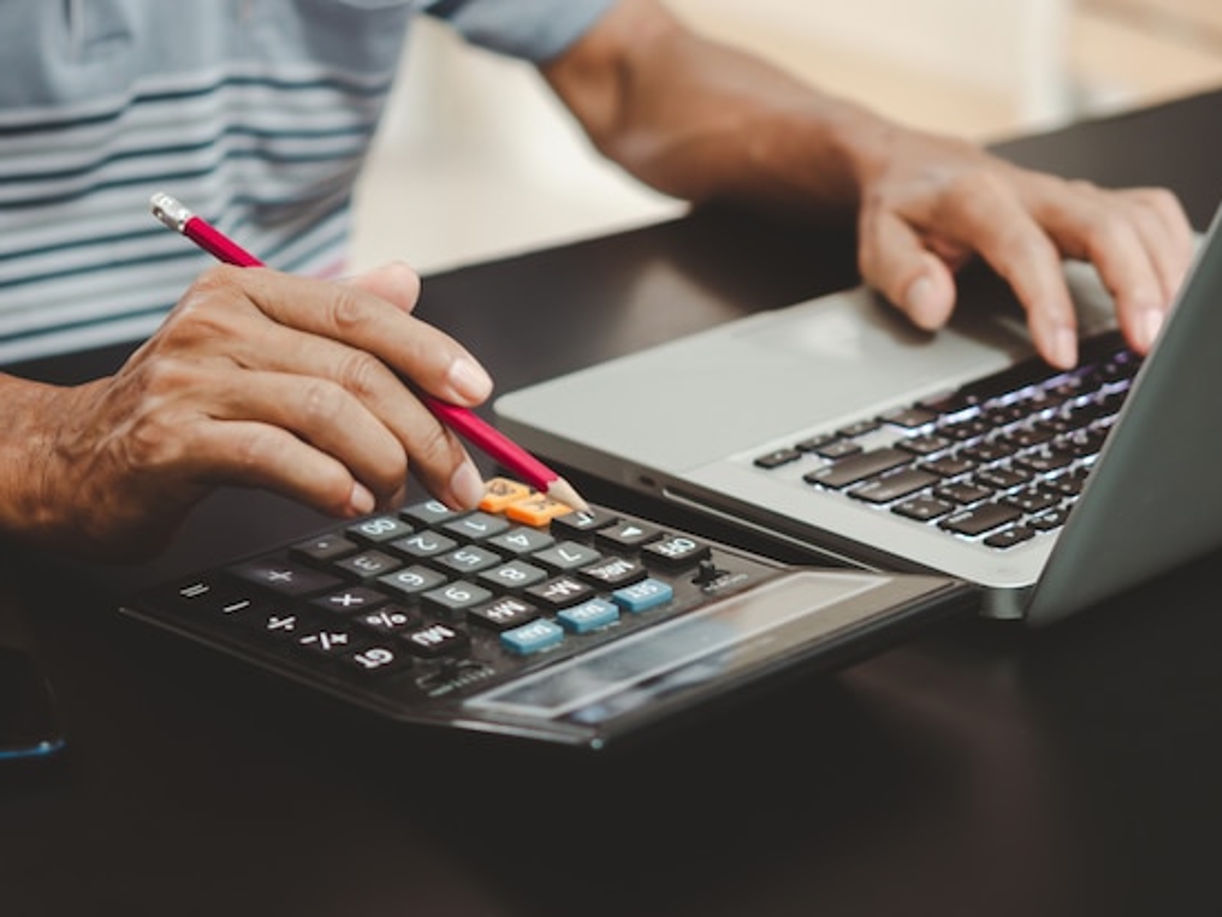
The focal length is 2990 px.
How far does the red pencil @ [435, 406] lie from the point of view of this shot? 81.1 cm
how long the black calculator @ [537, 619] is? 21.0 cm
